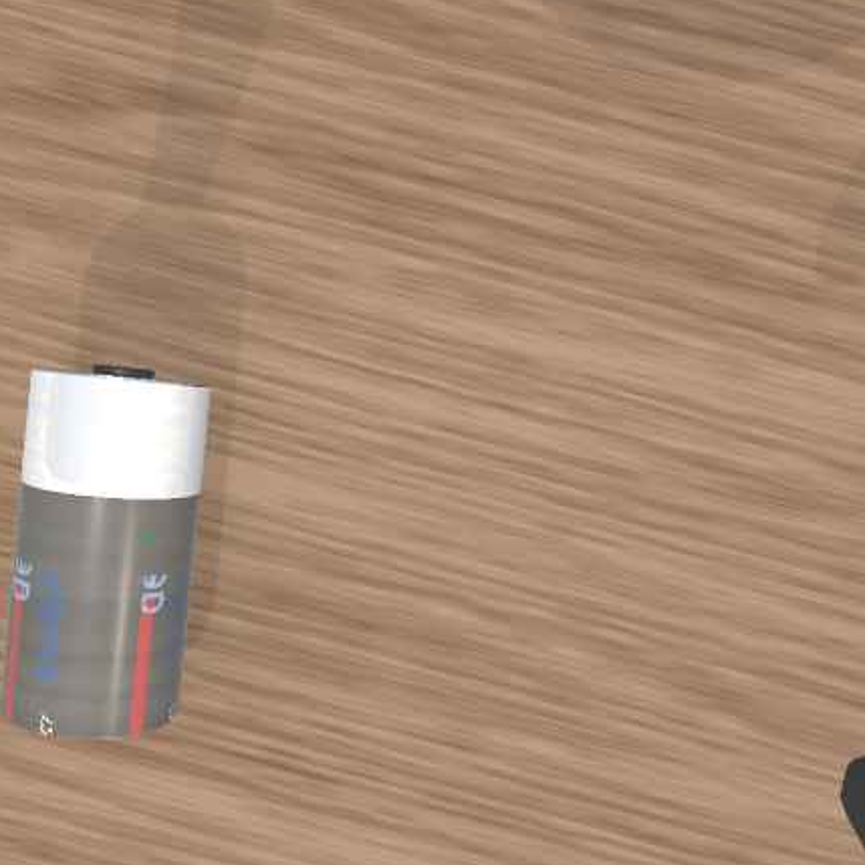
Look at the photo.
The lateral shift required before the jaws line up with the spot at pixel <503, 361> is 2.0 centimetres to the right.
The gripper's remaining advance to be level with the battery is 3.4 centimetres.
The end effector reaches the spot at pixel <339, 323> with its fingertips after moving 0.7 centimetres to the left, 2.6 centimetres up and 7.0 centimetres forward.
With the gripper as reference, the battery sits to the left.
